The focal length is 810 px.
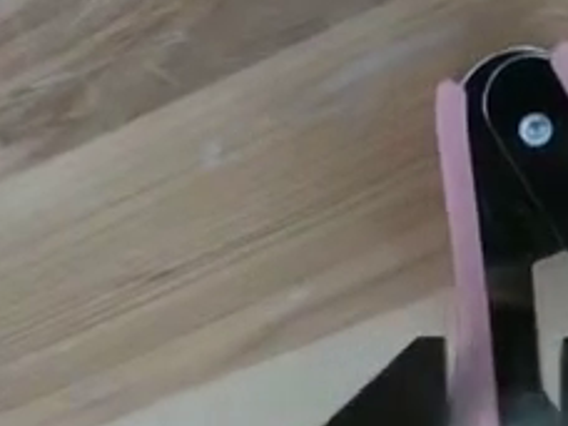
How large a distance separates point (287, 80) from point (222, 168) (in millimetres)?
16

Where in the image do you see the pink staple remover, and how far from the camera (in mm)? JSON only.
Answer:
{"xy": [566, 235], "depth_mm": 99}

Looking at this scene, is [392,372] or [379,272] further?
[379,272]

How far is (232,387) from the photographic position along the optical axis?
13.7 centimetres

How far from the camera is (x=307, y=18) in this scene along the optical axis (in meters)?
0.108

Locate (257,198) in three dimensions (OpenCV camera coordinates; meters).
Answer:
(-0.003, -0.002, 0.121)

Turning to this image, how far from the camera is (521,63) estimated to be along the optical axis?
95 millimetres

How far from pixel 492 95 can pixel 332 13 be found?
24 mm

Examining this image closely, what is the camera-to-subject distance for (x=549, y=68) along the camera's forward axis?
0.094 meters

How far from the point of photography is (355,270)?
124 millimetres

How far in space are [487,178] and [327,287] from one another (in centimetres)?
3.6

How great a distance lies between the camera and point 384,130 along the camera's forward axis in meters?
0.113

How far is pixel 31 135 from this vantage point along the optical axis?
12.1 cm

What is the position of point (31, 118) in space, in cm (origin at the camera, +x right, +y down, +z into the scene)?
(-3.4, -1.3, 12.0)

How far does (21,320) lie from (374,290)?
56 millimetres

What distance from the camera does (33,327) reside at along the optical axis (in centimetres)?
13.7

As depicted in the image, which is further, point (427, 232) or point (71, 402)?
point (71, 402)

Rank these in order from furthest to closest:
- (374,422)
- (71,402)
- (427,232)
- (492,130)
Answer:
(71,402), (427,232), (492,130), (374,422)
